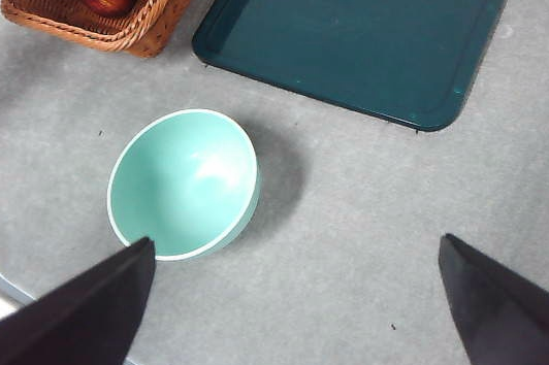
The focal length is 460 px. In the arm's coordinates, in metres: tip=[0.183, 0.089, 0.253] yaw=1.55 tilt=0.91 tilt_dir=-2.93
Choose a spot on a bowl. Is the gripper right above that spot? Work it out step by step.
Bowl: at (183, 184)
Going straight down, the gripper lands at: (392, 341)
Offset right in the image ≈ -0.165 m
Offset up in the image ≈ 0.127 m
Image right, in the arm's axes = (cos(yaw), sin(yaw)) = (cos(1.55), sin(1.55)) = (0.021, 1.000)
Image up, in the arm's axes = (-sin(yaw), cos(yaw)) = (-1.000, 0.021)
Move = offset right × image right + offset up × image up = -0.165 × (0.021, 1.000) + 0.127 × (-1.000, 0.021) = (-0.130, -0.162) m
Goal = tip + move = (0.183, 0.089) + (-0.130, -0.162) = (0.053, -0.073) m
Length of the move = √((-0.130)² + (-0.162)²) = 0.208 m
Lined up (within 0.02 m)? 0.208 ≥ 0.02, so no
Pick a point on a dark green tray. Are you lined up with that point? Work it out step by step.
Dark green tray: at (352, 26)
Going straight down, the gripper lands at: (392, 341)
Offset right in the image ≈ -0.010 m
Offset up in the image ≈ 0.270 m
Image right, in the arm's axes = (cos(yaw), sin(yaw)) = (cos(1.55), sin(1.55)) = (0.021, 1.000)
Image up, in the arm's axes = (-sin(yaw), cos(yaw)) = (-1.000, 0.021)
Move = offset right × image right + offset up × image up = -0.010 × (0.021, 1.000) + 0.270 × (-1.000, 0.021) = (-0.270, -0.004) m
Goal = tip + move = (0.183, 0.089) + (-0.270, -0.004) = (-0.087, 0.085) m
Length of the move = √((-0.270)² + (-0.004)²) = 0.270 m
Lined up (within 0.02 m)? 0.270 ≥ 0.02, so no
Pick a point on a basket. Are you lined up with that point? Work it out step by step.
Basket: at (134, 26)
Going straight down, the gripper lands at: (392, 341)
Offset right in the image ≈ -0.195 m
Offset up in the image ≈ 0.256 m
Image right, in the arm's axes = (cos(yaw), sin(yaw)) = (cos(1.55), sin(1.55)) = (0.021, 1.000)
Image up, in the arm's axes = (-sin(yaw), cos(yaw)) = (-1.000, 0.021)
Move = offset right × image right + offset up × image up = -0.195 × (0.021, 1.000) + 0.256 × (-1.000, 0.021) = (-0.260, -0.190) m
Goal = tip + move = (0.183, 0.089) + (-0.260, -0.190) = (-0.077, -0.101) m
Length of the move = √((-0.260)² + (-0.190)²) = 0.322 m
Lined up (within 0.02 m)? 0.322 ≥ 0.02, so no
